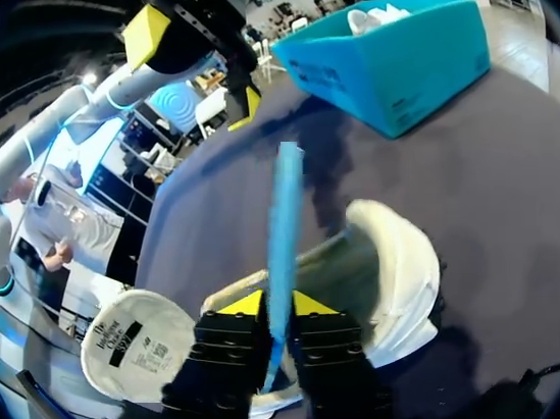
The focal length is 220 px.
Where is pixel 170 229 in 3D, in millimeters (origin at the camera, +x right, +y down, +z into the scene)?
(-273, 50, 487)

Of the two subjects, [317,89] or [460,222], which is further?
[317,89]

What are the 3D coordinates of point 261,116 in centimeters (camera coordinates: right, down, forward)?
(-4.8, -24.6, 53.2)

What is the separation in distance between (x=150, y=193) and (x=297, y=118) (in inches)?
134.03

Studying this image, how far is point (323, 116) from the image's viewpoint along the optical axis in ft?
1.174

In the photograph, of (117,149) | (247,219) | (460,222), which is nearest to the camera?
(460,222)

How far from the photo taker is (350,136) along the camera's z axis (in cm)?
28.9

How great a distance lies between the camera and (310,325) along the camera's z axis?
78 millimetres

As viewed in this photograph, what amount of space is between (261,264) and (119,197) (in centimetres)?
292.9

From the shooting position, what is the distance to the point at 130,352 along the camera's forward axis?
0.082 meters

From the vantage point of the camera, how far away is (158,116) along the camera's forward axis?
4.051m

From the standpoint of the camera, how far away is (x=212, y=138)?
2.290ft

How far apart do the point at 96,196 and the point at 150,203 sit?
1.075 m

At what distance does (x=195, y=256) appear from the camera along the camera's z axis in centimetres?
35.3

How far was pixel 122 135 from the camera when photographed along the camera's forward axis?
336.5cm

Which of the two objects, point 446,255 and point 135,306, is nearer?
point 135,306

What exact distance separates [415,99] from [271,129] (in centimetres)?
30.9

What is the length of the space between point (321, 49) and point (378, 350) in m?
0.309

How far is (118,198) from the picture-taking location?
2251 mm

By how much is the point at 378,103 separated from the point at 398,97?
26 mm

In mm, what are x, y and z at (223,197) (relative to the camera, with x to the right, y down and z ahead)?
(-108, -24, 404)

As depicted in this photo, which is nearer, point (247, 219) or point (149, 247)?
point (247, 219)

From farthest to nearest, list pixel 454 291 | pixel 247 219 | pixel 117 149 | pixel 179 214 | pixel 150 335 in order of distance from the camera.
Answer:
pixel 117 149
pixel 179 214
pixel 247 219
pixel 454 291
pixel 150 335
